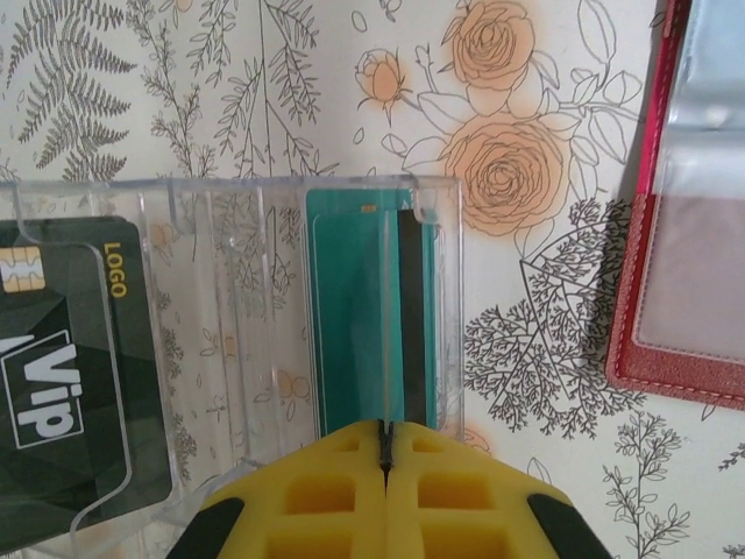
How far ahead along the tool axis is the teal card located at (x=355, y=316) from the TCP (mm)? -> 47 millimeters
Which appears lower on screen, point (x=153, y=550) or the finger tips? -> point (x=153, y=550)
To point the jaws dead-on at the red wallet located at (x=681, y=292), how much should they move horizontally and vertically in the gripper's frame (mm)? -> right: 85 millimeters, then up: 13 millimeters
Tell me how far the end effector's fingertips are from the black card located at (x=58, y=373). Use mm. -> 93 millimeters
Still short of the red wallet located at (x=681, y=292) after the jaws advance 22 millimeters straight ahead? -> yes
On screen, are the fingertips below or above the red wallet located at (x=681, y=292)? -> below
